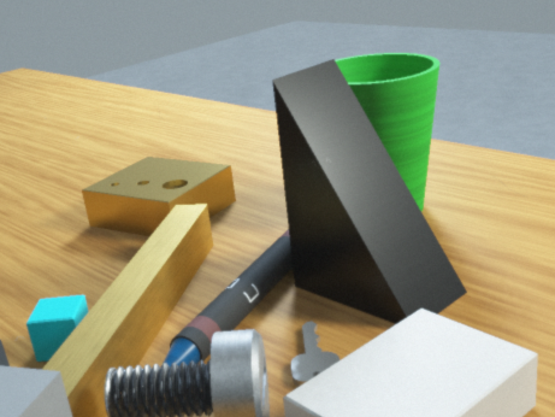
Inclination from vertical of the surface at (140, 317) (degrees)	0
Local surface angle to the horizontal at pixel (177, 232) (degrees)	1
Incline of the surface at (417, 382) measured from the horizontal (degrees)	0
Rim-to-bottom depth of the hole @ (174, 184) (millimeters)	4
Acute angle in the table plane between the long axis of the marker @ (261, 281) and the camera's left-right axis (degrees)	64
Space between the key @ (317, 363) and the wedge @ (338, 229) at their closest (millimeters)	22
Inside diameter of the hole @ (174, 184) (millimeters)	15
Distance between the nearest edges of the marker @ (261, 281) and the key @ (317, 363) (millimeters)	26
